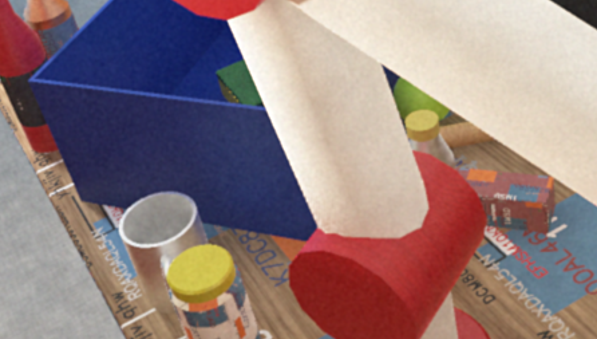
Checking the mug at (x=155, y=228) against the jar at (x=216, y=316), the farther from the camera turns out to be the mug.
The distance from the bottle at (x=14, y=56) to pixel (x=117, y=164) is nineteen centimetres.
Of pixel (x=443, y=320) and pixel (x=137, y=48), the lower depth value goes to pixel (x=443, y=320).
